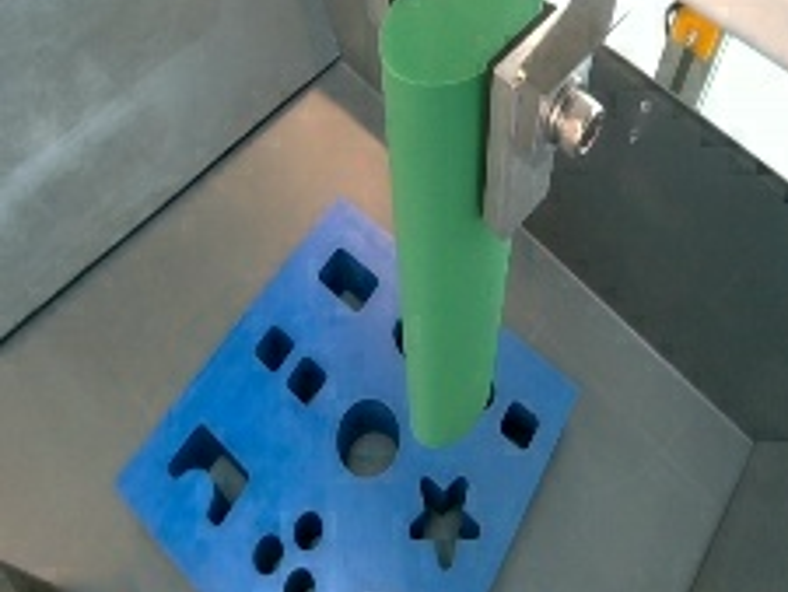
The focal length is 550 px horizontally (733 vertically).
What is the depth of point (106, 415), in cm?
42.8
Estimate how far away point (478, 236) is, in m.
0.150
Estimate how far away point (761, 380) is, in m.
0.411
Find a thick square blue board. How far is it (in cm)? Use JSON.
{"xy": [285, 443], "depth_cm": 37.3}
